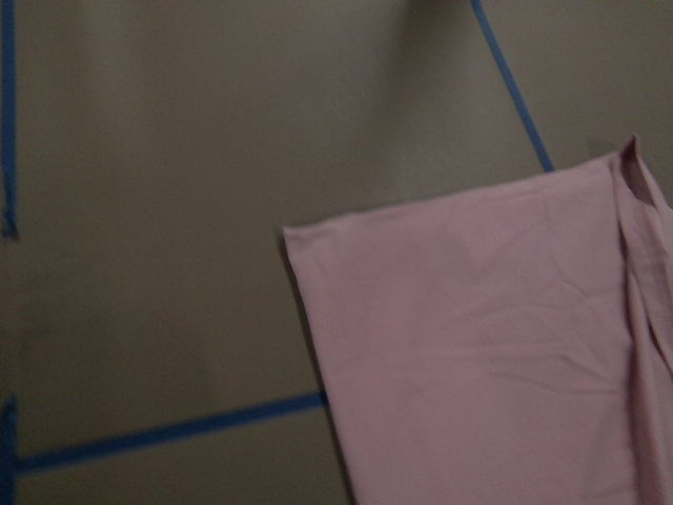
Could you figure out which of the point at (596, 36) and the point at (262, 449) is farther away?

point at (596, 36)

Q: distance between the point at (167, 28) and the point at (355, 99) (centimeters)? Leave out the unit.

16.3

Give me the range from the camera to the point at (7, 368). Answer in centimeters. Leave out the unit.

28.6

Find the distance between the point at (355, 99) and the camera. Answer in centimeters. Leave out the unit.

39.6

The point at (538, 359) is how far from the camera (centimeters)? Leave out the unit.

33.5

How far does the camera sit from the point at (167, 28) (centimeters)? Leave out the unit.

39.7

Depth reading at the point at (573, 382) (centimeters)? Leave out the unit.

33.3

